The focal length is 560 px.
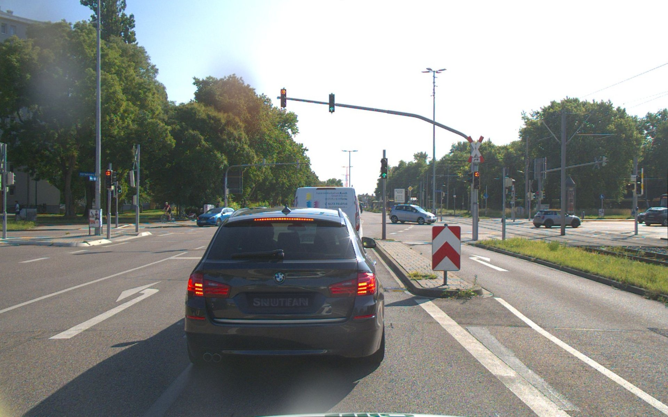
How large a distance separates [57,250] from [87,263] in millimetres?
6065

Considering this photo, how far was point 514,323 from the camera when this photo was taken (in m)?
7.53

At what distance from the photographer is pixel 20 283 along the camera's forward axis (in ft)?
38.8

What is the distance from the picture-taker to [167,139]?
52.6 meters

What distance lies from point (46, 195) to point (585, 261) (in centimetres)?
7104

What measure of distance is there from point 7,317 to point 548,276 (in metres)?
10.4

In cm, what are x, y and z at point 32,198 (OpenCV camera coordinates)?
(-3839, -79, 7015)

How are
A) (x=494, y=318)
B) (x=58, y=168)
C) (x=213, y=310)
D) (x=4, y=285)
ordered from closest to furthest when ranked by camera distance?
(x=213, y=310) → (x=494, y=318) → (x=4, y=285) → (x=58, y=168)

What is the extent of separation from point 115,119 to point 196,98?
21.1 meters

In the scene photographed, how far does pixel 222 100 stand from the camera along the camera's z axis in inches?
2467

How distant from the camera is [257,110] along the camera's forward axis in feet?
215

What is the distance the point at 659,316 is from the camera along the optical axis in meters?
8.33

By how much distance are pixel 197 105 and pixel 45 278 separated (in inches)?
1970

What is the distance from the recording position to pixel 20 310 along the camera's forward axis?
8467 mm

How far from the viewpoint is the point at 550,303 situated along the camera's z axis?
29.3 feet

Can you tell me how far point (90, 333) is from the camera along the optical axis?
272 inches

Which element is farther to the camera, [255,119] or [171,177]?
[255,119]

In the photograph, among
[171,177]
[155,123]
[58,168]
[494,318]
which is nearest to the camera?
[494,318]

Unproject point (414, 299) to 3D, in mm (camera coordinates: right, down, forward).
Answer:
(1224, 1468, 9130)

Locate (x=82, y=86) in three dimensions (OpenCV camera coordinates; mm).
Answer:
(-21021, -9266, 46045)

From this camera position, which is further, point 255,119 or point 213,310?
point 255,119

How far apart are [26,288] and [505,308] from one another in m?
8.75

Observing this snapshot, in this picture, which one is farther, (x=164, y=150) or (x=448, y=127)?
(x=164, y=150)
